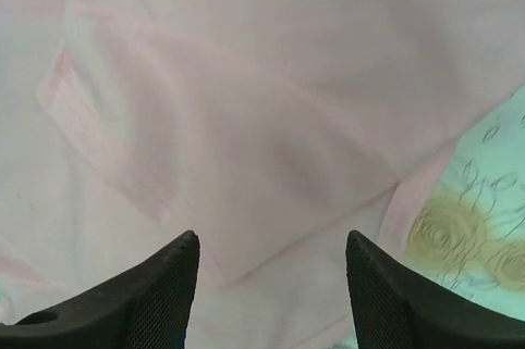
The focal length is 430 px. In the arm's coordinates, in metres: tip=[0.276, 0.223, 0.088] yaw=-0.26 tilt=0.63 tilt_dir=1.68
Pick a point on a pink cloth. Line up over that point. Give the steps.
Pink cloth: at (239, 83)
Spot straight below the gripper: (310, 182)
Error right in the image: about -0.036 m
Error up in the image: about 0.048 m
Image right, in the arm's axes = (cos(yaw), sin(yaw)) = (cos(-0.26), sin(-0.26)) = (0.966, -0.257)
Image up, in the arm's axes = (-sin(yaw), cos(yaw)) = (0.257, 0.966)
Move = error right * image right + error up * image up = -0.036 * (0.966, -0.257) + 0.048 * (0.257, 0.966) = (-0.022, 0.056) m
Goal = tip + move = (0.276, 0.223) + (-0.022, 0.056) = (0.254, 0.279) m
Length of the move = sqrt((-0.022)^2 + 0.056^2) = 0.060 m
Lined up already (within 0.02 m)? 0.060 >= 0.02, so no
